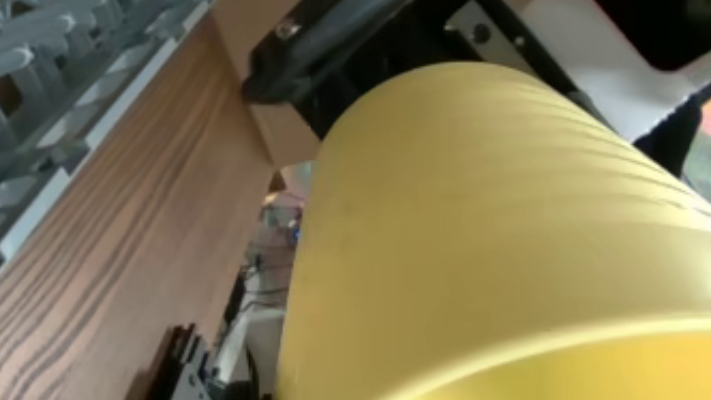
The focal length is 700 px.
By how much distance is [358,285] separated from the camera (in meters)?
0.088

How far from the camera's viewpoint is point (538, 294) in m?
0.071

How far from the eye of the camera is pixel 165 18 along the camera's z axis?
0.551 meters

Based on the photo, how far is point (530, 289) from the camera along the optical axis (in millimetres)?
72

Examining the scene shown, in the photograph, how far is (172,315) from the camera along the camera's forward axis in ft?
1.959

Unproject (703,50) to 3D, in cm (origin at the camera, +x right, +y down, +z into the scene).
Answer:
(8.8, -3.9, 18.6)

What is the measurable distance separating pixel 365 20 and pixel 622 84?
0.080 m

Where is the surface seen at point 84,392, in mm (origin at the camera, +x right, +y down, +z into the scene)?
(-185, 132, 461)

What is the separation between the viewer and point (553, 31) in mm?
209

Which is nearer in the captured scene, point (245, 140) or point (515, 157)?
point (515, 157)

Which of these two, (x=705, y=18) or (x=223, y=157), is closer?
(x=705, y=18)

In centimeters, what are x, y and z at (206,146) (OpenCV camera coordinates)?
(-16.4, -5.9, 75.0)

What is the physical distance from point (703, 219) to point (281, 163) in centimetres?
89.8

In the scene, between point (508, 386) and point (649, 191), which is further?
point (508, 386)

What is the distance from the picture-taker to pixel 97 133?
14.42 inches

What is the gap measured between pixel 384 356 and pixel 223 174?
723 mm

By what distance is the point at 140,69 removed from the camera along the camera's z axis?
0.442m

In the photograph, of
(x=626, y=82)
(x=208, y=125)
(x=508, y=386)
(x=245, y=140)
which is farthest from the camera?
(x=245, y=140)

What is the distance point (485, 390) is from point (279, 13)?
0.763 meters

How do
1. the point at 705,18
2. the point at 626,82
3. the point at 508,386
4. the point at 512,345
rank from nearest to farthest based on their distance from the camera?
the point at 512,345 → the point at 508,386 → the point at 705,18 → the point at 626,82

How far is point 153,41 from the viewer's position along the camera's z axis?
0.493 meters

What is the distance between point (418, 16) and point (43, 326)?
1.112ft

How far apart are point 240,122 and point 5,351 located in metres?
0.512
